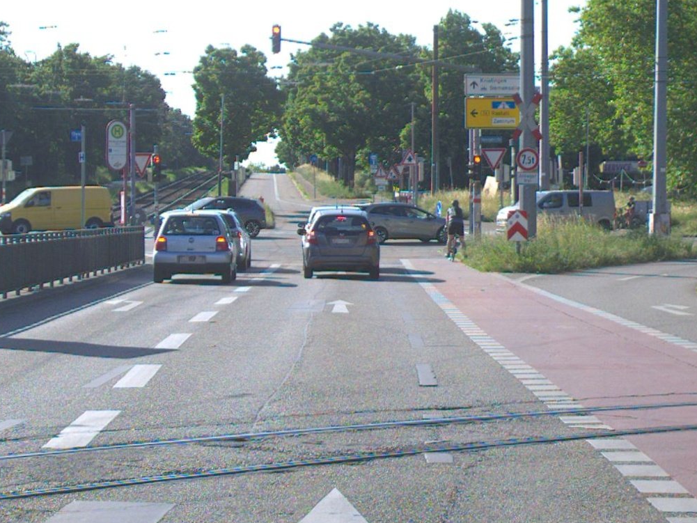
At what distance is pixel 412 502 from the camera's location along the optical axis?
38.9 ft

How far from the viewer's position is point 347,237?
52.2 meters

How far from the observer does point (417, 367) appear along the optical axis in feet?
71.2

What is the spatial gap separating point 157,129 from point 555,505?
4967 centimetres

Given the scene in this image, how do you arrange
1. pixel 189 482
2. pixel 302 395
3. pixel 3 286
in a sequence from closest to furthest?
pixel 189 482, pixel 302 395, pixel 3 286

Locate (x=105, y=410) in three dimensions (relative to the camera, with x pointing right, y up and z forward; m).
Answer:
(-1.75, -1.06, 17.16)

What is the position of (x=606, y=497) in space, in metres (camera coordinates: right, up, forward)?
(1.29, -1.17, 11.97)

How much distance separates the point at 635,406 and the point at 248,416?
290 cm

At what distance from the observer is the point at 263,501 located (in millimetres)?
11929

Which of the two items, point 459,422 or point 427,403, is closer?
point 459,422

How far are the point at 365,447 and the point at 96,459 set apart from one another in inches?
66.8

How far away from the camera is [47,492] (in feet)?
39.7

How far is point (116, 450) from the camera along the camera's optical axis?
1434 cm

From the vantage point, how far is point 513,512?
38.3 ft

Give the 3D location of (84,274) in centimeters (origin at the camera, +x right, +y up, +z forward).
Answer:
(-478, -22, 4325)

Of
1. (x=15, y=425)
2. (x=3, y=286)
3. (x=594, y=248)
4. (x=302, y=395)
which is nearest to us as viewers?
(x=15, y=425)

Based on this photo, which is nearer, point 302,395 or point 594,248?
point 302,395

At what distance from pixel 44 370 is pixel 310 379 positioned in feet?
8.71

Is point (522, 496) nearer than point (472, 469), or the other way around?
point (522, 496)

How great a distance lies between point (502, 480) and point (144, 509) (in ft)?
7.13

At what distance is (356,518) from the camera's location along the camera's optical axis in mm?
11356

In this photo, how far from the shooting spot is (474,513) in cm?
1151

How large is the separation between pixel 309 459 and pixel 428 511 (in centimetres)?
229
